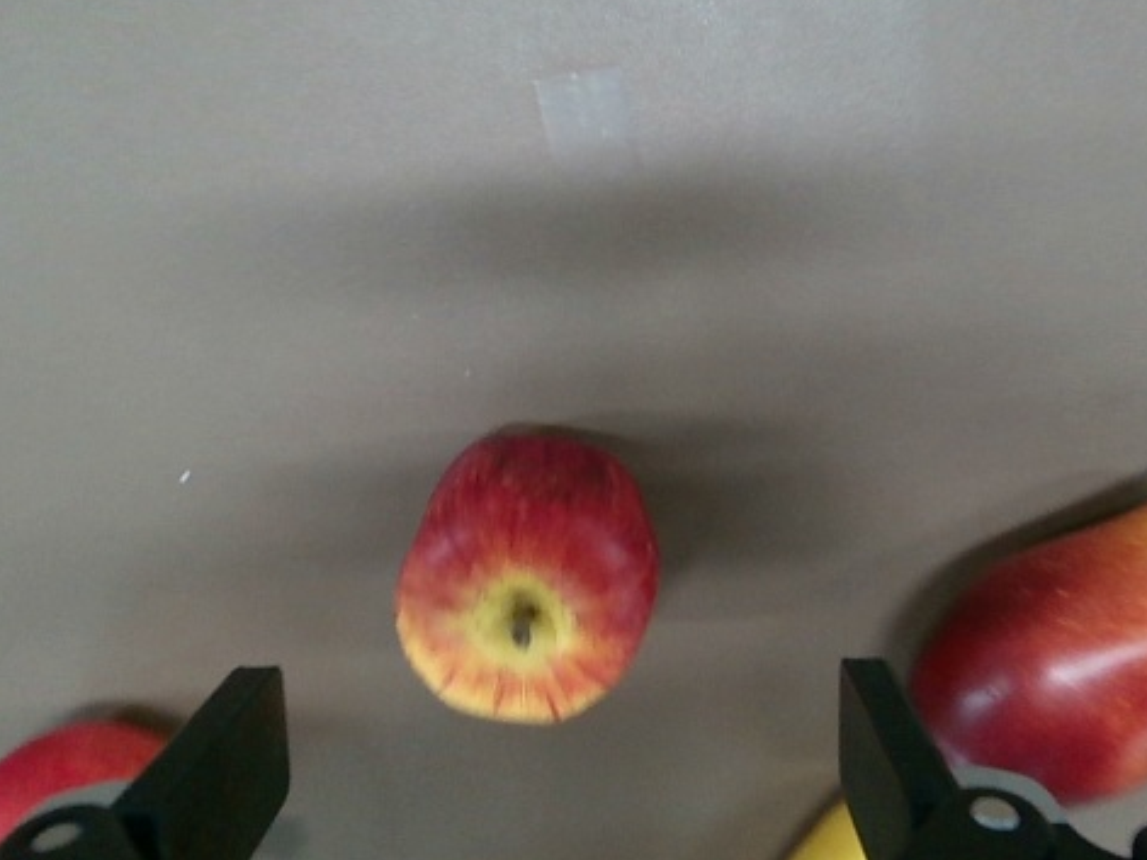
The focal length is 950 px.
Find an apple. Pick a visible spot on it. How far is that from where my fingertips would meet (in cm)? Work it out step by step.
Where the fingertips would meet: at (568, 684), depth: about 16.4 cm
Apple: at (528, 572), depth: about 22.7 cm
Forward = object depth - fingertip depth = 22.7 - 16.4 = 6.3 cm
Right of the fingertips: about -1.3 cm
Down from the fingertips: about -0.4 cm
Straight-line distance = sqrt(forward^2 + right^2 + down^2) = sqrt(6.3^2 + (-1.3)^2 + (-0.4)^2) = 6.4 cm
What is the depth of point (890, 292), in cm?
27.0
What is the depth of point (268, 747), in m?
0.144
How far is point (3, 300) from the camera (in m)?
0.274
